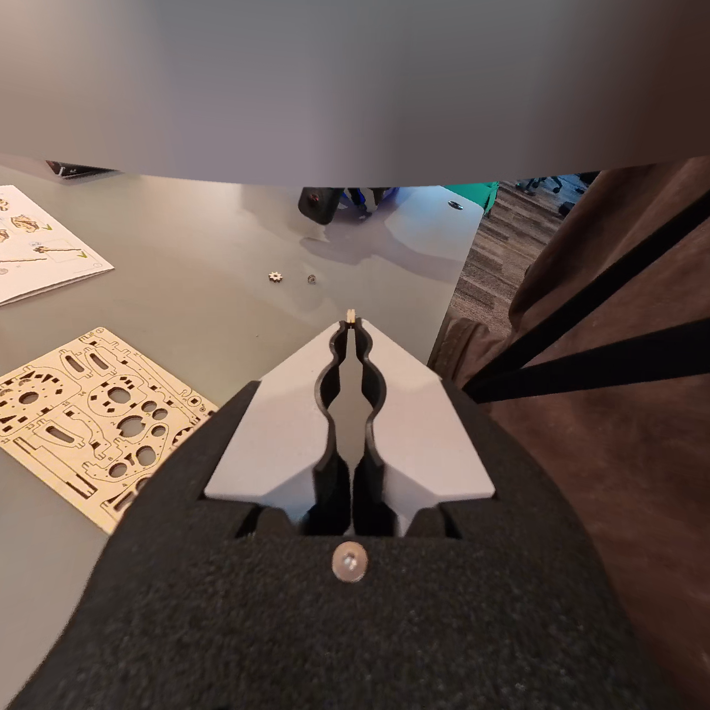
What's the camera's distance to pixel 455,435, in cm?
I'd say 7.8 cm.

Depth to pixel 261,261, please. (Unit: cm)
Looks like 35.2 cm.

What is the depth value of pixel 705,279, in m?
Looks like 0.162 m.

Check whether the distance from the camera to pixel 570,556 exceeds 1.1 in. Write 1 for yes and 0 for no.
1

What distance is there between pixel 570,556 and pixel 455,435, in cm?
Around 3.1 cm.

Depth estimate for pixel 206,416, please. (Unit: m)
I'd estimate 0.220 m.

